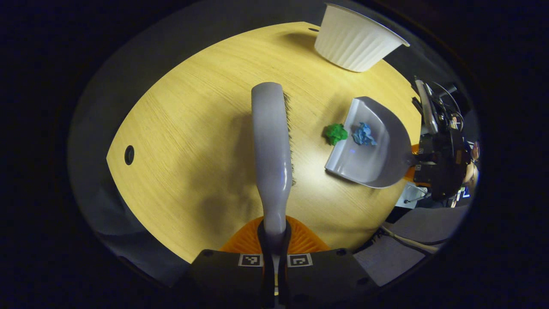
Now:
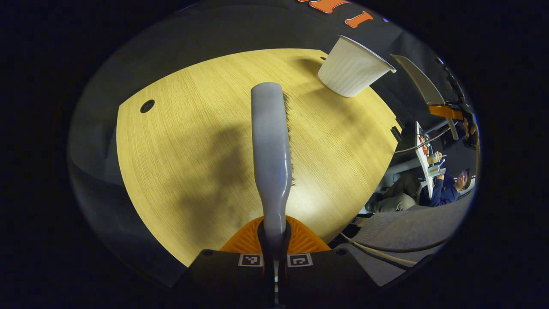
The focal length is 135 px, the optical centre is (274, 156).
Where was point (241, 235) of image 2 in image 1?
on the gripper
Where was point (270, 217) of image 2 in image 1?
on the gripper
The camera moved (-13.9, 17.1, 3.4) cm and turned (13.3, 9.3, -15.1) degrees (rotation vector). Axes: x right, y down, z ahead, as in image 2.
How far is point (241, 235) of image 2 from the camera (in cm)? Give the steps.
In image 1: it moves with the camera, so can't triangulate
Estimated depth ≈ 9.7 cm
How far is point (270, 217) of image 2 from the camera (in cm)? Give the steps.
In image 1: it moves with the camera, so can't triangulate
Estimated depth ≈ 10.4 cm
